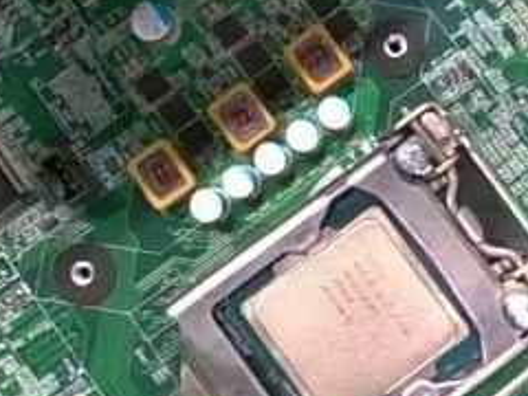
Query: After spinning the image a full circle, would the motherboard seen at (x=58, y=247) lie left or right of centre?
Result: left
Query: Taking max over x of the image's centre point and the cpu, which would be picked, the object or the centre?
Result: the object
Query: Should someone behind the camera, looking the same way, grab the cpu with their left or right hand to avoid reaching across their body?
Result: right
